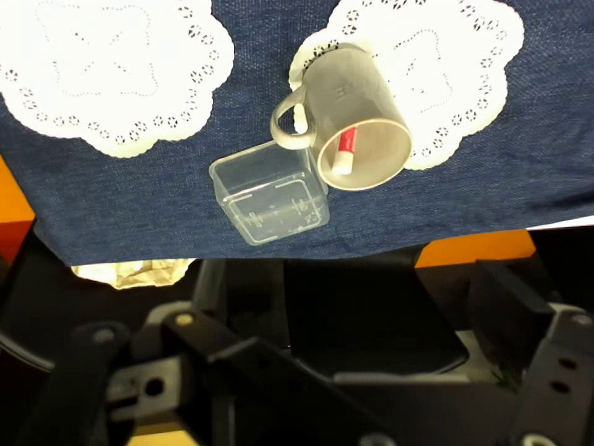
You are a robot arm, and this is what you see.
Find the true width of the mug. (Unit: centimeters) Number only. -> 13.0
